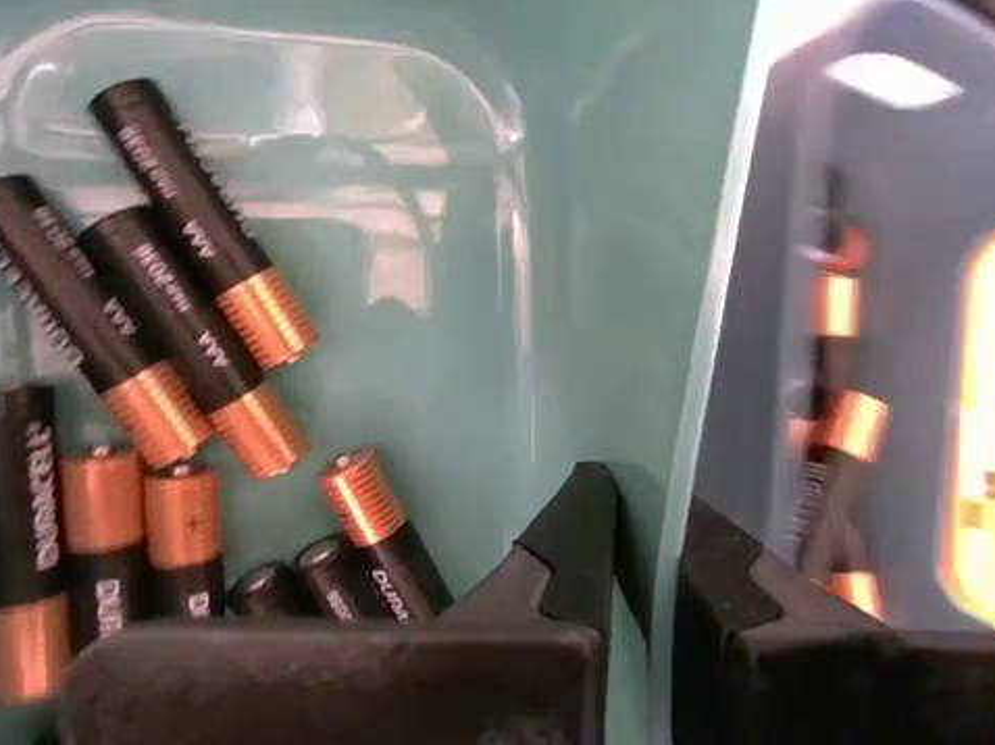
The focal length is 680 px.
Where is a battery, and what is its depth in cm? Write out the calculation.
Location: (132, 107)
Edge pixels: (115, 85), (294, 359)
Apparent span = √((294 − 115)² + (359 − 85)²) = 327 px
Physical span ≈ 5.5 cm
Depth = focal length × physical span ÷ apparent span = 680 × 5.5 ÷ 327 = 11.4 cm
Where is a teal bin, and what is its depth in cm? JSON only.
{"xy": [465, 148], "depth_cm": 14.0}
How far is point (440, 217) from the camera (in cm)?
13.9
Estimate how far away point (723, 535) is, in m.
0.08
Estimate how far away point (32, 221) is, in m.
0.11
